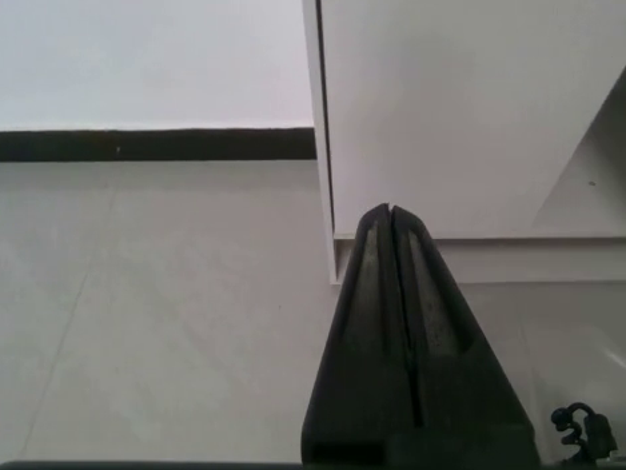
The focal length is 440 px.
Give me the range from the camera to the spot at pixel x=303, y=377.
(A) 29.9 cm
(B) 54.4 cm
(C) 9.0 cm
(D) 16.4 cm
(B) 54.4 cm

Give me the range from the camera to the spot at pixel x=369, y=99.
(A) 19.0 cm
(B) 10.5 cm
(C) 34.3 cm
(C) 34.3 cm

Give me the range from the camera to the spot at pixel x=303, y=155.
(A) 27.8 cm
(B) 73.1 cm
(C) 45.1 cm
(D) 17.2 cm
(B) 73.1 cm

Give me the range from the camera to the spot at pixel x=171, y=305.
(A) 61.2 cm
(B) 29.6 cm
(A) 61.2 cm

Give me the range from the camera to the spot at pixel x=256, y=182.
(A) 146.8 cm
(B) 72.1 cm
(B) 72.1 cm

